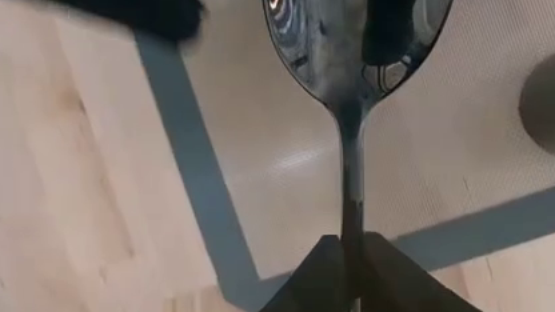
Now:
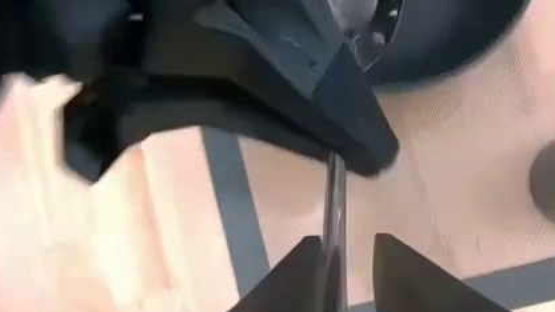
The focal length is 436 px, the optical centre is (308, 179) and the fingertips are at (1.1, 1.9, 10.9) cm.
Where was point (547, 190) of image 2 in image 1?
[541, 115]
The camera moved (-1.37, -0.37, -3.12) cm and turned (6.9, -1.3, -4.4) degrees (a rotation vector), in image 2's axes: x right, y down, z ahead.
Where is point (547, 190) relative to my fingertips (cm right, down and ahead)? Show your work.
Match in image 1: (541, 115)
Lens distortion: small
Without the rotation = (541, 115) rotated by (-6.9, 1.3, 4.4) degrees = (554, 186)
Parallax in x = 554 - 547 = 7 px, too small to triangulate
Estimated depth ≈ 24.5 cm
Right of the camera ≈ 13.6 cm
Down from the camera ≈ 0.6 cm
Offset = (right, down, depth) - fingertips = (13.6, 0.6, 24.5) - (1.1, 1.9, 10.9) = (12.5, -1.3, 13.6) cm
If I closed now, would that point be between the fingertips? no
